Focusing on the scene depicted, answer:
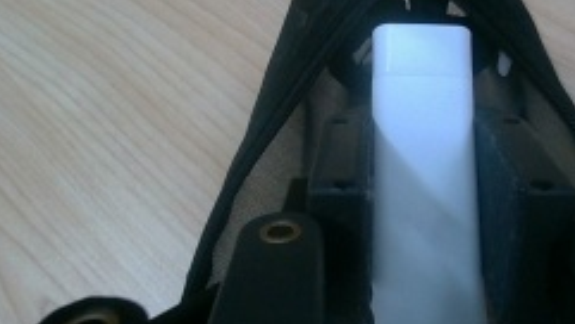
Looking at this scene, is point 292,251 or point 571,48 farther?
point 571,48

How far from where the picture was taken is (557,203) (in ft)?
0.229

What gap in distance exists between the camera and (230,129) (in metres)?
0.214

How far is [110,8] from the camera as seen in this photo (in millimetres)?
252

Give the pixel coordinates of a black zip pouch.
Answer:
(342, 46)

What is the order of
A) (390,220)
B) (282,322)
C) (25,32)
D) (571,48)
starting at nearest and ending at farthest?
(282,322) → (390,220) → (571,48) → (25,32)

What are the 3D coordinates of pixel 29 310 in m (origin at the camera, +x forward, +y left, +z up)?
(0.209, 0.092, -0.054)

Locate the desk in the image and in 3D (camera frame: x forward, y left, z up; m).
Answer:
(79, 82), at (0.241, 0.089, 0.035)

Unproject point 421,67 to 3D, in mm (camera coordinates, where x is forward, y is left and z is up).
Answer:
(108, -29, 20)

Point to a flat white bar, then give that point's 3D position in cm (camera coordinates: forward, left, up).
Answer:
(418, 153), at (9.8, -2.5, 0.2)

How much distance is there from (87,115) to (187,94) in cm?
4.4

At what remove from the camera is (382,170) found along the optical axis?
0.321ft

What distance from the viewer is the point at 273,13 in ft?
0.753

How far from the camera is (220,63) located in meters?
0.227

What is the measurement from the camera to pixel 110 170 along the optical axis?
8.72 inches

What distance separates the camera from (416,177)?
0.314 ft

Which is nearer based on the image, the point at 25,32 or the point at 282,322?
the point at 282,322

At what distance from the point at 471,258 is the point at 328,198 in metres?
0.033

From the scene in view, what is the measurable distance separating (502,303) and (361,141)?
0.035 metres
